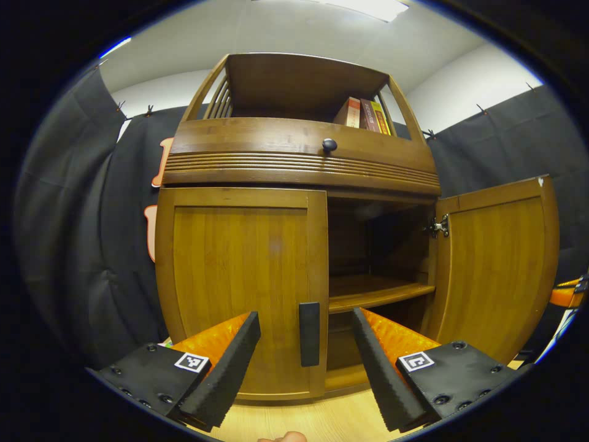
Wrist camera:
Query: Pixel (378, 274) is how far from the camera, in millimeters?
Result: 599 mm
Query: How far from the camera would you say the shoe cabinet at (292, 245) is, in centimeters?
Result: 30.0 cm
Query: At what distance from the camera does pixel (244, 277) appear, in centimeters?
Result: 28.3 cm
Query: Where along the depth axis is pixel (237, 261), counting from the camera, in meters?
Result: 0.283 m
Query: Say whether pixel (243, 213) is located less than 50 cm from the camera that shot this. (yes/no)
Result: yes
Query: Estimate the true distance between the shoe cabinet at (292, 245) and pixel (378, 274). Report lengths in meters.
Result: 0.443 m
